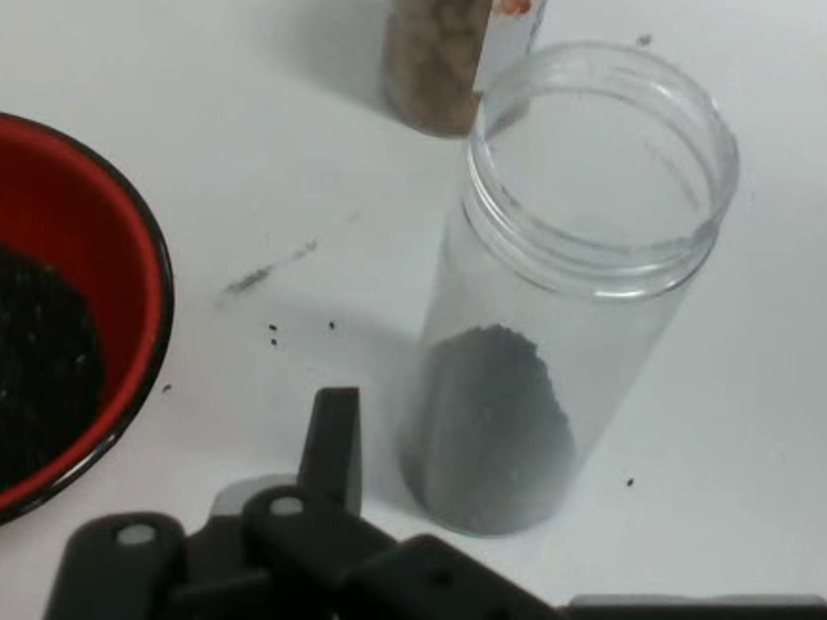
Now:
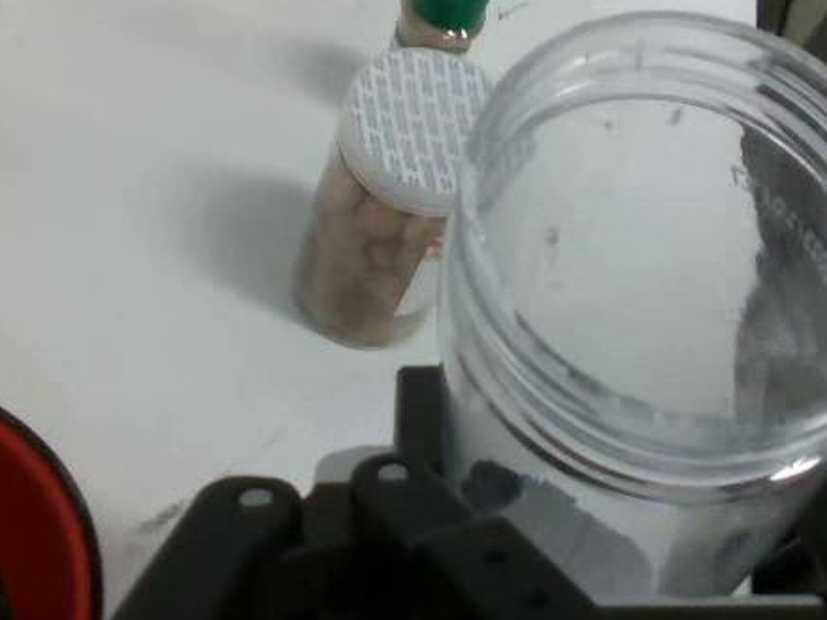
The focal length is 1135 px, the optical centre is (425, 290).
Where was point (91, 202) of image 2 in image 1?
[185, 10]
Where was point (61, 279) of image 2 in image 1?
[155, 76]
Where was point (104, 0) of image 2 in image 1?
out of view
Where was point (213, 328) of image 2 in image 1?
[299, 120]
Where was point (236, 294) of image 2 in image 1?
[322, 90]
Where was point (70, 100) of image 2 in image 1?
out of view
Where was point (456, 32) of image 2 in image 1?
out of view
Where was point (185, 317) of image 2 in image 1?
[272, 109]
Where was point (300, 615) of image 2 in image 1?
on the gripper
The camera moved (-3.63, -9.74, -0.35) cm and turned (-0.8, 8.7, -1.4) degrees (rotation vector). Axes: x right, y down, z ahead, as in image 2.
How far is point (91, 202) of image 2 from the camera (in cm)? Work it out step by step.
In image 1: (185, 10)
Lens distortion: small
Without the rotation = (185, 10) rotated by (0.8, -8.7, 1.4) degrees = (4, -28)
Shift in y = -28 − 202 = -230 px
Pixels from centre = -28 − 290 = -318 px
Depth = (focal length × move down − pixels from centre × move ahead) / shift = (1135 × (-9.74) − (-318) × (-0.35)) / (-230) = (-11054.9 − 111.3) / (-230) = -11166.2 / (-230) = 48.5 cm
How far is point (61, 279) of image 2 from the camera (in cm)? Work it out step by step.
In image 1: (155, 76)
Lens distortion: small
Without the rotation = (155, 76) rotated by (0.8, -8.7, 1.4) degrees = (-31, 39)
Shift in y = 39 − 279 = -240 px
Pixels from centre = 39 − 290 = -251 px
Depth = (focal length × move down − pixels from centre × move ahead) / shift = (1135 × (-9.74) − (-251) × (-0.35)) / (-240) = (-11054.9 − 87.85) / (-240) = -11142.75 / (-240) = 46.4 cm
